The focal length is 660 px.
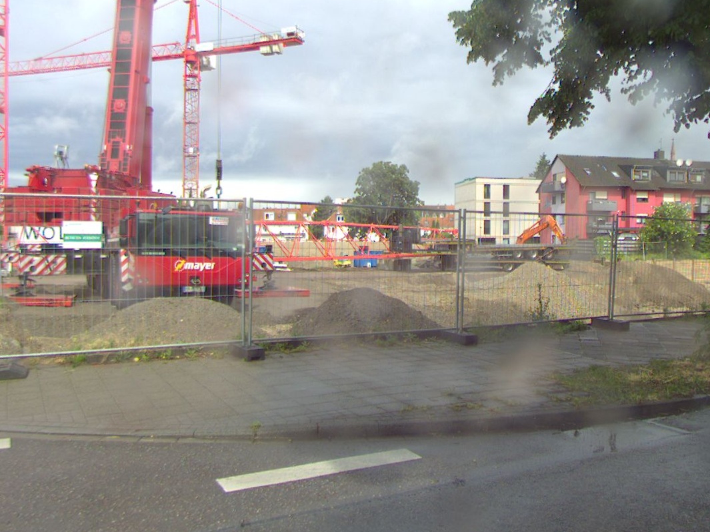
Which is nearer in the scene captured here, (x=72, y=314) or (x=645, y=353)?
(x=645, y=353)

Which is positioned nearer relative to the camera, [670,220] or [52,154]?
[52,154]

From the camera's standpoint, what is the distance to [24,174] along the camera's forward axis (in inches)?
814

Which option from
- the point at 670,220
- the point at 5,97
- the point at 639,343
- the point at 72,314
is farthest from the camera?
the point at 670,220

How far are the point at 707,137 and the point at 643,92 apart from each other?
1.45m

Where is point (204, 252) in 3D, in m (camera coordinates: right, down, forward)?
(-3.62, -0.34, 15.98)

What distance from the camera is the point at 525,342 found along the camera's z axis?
391 inches

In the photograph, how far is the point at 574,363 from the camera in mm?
8193

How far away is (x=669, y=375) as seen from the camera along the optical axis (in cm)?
725

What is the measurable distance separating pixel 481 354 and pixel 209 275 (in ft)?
29.2

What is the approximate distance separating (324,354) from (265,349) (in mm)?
841

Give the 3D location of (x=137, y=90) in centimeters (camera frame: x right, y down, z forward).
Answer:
(-810, -633, 2461)

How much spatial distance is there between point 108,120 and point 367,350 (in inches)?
740

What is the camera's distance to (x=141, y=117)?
26179mm

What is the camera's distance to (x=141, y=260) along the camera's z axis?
15344 mm

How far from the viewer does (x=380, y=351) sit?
9018 millimetres

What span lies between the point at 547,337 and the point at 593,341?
679 mm

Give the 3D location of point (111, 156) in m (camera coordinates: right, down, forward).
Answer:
(-8.77, -3.80, 23.89)

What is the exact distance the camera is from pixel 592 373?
25.6ft

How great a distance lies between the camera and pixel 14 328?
44.5ft

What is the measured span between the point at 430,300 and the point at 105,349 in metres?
19.9

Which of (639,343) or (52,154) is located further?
(52,154)

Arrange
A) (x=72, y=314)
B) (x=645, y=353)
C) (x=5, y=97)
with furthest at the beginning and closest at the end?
1. (x=5, y=97)
2. (x=72, y=314)
3. (x=645, y=353)
